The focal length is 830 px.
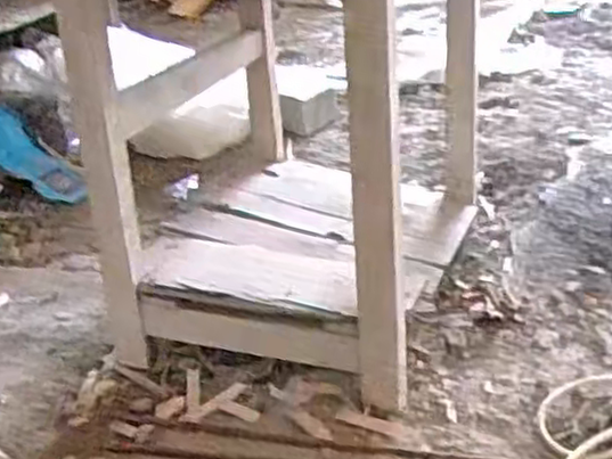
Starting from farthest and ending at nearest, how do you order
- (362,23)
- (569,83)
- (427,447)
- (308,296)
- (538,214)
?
1. (569,83)
2. (538,214)
3. (308,296)
4. (427,447)
5. (362,23)

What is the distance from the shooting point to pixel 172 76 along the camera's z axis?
126.0 centimetres

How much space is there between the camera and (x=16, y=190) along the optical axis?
1830 mm

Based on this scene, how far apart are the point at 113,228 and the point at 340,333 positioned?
1.144 ft

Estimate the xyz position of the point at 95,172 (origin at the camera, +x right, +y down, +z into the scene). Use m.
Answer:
(-0.285, -0.077, 1.118)

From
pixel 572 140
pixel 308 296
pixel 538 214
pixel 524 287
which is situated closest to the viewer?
pixel 308 296

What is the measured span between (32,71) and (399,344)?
1.443 meters

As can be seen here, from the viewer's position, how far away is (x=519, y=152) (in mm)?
1941

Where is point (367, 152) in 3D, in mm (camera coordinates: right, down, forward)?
(73, -92, 974)

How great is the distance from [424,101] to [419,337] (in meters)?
1.217

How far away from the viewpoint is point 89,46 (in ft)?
3.577

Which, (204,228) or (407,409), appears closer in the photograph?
(407,409)

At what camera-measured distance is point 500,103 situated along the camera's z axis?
2257mm

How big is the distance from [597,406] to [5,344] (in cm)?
93.5

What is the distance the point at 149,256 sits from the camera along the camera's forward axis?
124.5 centimetres

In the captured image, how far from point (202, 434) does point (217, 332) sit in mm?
168

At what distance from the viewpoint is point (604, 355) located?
3.976ft

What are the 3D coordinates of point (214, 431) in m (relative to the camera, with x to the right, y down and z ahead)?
(-0.124, 0.273, 1.137)

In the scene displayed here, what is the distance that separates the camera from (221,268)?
4.110 feet

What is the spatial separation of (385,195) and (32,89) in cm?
142.8

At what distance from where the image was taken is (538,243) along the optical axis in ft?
4.944

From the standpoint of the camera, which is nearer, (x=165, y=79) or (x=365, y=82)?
(x=365, y=82)
